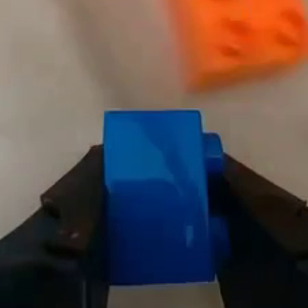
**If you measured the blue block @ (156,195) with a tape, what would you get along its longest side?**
It measures roughly 31 mm.

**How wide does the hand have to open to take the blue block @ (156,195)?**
19 mm wide.

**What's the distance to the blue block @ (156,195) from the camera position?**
80 mm or so.

